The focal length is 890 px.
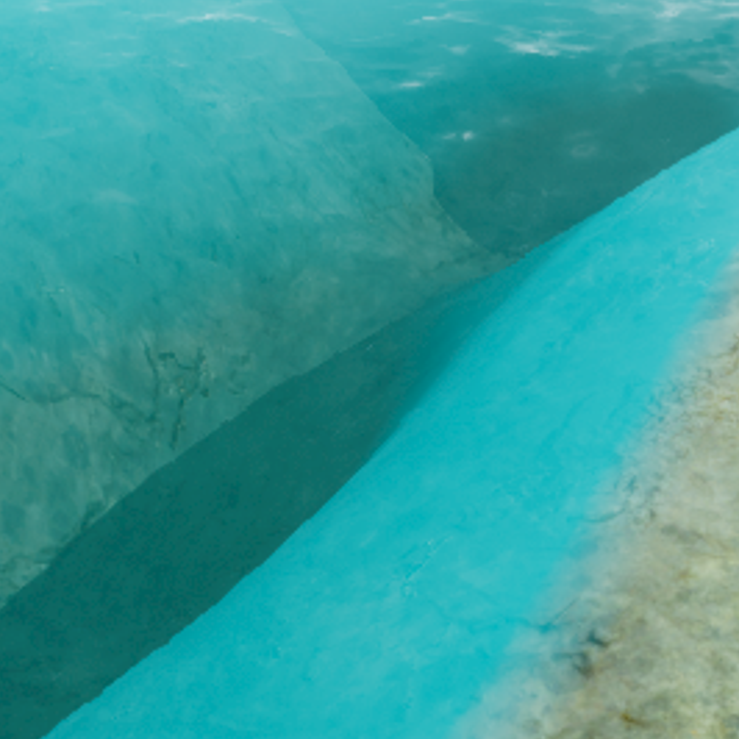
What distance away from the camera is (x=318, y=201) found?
16.1m

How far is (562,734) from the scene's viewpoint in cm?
447

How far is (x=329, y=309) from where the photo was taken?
15.4 meters

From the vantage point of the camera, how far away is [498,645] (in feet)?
17.1

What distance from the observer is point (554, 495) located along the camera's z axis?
20.2 ft

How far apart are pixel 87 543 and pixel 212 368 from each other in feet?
10.5

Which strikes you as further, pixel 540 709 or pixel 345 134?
pixel 345 134

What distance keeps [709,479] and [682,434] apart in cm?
53

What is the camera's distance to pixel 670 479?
583cm

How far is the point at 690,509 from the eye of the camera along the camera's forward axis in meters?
5.52

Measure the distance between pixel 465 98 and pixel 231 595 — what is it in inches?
588

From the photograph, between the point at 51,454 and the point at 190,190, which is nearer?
the point at 51,454

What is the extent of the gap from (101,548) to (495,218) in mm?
9798

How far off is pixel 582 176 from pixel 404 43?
4.90 meters

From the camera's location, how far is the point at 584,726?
445cm

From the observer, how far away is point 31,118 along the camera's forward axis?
14.2 metres

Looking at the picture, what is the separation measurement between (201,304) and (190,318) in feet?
0.97

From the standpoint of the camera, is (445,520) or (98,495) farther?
(98,495)

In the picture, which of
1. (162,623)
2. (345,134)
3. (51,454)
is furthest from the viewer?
(345,134)

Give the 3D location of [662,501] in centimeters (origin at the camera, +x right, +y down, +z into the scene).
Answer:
(196, 88, 568)

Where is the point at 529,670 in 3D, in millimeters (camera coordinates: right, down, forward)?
(926, 1713, 4938)

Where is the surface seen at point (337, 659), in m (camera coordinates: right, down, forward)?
(-0.17, 1.88, 5.79)

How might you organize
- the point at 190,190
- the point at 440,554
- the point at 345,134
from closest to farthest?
the point at 440,554 → the point at 190,190 → the point at 345,134
